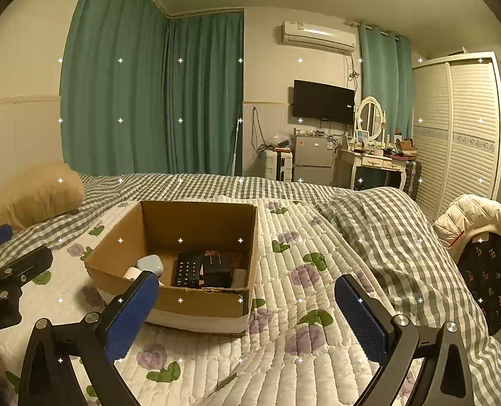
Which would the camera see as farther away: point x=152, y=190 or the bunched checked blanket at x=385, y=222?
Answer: point x=152, y=190
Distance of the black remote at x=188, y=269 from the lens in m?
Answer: 0.337 m
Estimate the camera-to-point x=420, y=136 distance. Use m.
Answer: 1.925 m
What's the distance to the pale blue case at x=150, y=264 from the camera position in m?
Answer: 0.330 m
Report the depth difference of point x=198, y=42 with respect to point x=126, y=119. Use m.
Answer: 0.520 m
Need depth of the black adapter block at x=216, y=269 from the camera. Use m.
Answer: 0.279 m
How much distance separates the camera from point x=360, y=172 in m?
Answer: 2.213 m
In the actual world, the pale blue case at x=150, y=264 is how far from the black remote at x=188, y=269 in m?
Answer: 0.070 m
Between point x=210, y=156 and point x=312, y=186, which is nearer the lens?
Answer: point x=312, y=186
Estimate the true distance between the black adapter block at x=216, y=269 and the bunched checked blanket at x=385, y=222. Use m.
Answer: 0.280 m
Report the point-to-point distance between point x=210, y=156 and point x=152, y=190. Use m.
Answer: 1.853 m
